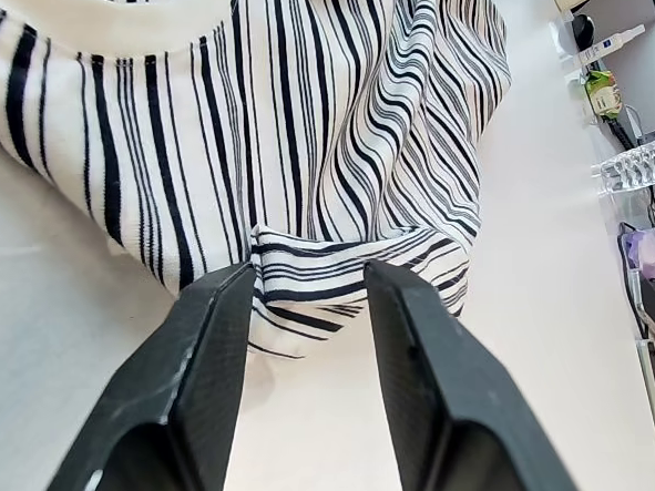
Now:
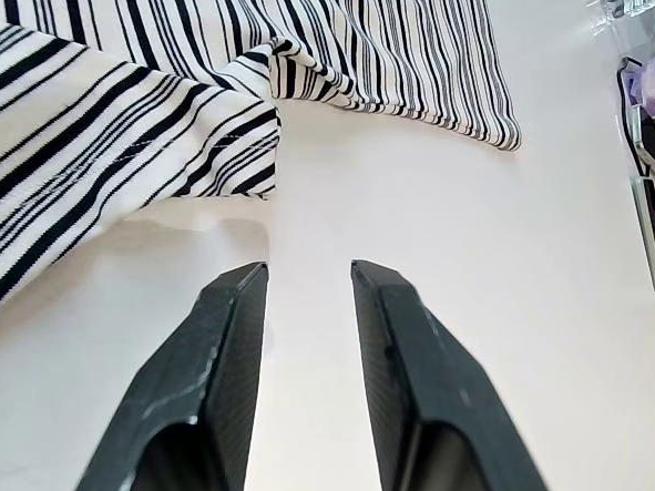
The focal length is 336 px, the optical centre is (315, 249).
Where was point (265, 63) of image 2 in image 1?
moved
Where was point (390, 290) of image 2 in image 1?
on the gripper
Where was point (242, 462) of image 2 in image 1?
on the gripper
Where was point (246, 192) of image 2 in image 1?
moved
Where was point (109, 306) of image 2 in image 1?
out of view
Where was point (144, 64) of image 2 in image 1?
moved
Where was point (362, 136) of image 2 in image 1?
hidden
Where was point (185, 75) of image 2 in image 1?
moved
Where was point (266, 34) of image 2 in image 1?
moved
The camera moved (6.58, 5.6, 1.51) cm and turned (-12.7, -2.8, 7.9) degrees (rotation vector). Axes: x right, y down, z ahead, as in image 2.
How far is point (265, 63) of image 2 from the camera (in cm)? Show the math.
Same point in image 1: it moved, so can't triangulate
Depth by eye ≈ 13.6 cm
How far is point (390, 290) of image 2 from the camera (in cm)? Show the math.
Same point in image 1: it moves with the camera, so can't triangulate
Depth by eye ≈ 7.2 cm
